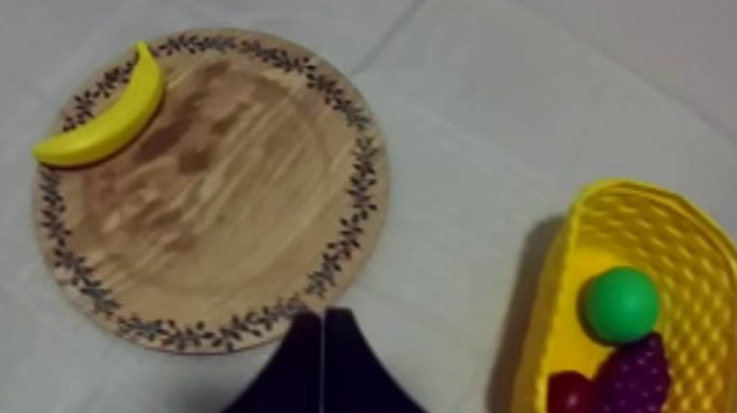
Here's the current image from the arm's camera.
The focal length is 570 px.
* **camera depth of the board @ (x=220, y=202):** 0.455m.
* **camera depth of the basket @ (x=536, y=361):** 0.343m.
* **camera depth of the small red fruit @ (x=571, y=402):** 0.383m.
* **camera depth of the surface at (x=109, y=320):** 0.394m.
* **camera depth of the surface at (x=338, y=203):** 0.462m.
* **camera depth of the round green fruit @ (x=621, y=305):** 0.409m.
